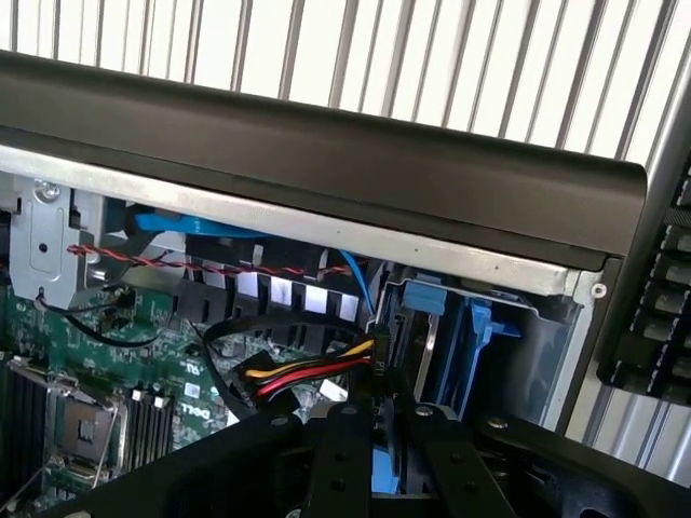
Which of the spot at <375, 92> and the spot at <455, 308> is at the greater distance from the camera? the spot at <375, 92>
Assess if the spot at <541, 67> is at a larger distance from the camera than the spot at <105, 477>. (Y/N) N
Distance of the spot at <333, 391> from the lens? 27.2cm
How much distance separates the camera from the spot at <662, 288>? 26.2cm
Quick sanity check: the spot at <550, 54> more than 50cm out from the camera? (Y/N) N
